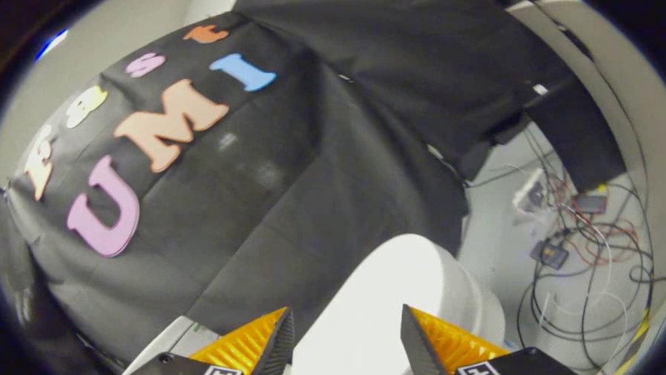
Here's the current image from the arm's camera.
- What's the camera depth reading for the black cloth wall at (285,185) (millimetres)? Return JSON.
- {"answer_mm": 805}
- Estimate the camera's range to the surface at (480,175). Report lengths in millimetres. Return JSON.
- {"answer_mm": 1008}
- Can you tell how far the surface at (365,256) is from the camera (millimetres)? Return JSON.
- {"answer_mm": 801}
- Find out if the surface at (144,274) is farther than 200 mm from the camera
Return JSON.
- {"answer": true}
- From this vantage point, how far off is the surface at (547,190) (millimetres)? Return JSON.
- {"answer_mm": 507}
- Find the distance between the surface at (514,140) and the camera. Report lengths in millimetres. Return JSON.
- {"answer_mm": 840}
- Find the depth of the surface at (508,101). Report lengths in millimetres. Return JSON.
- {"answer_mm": 747}
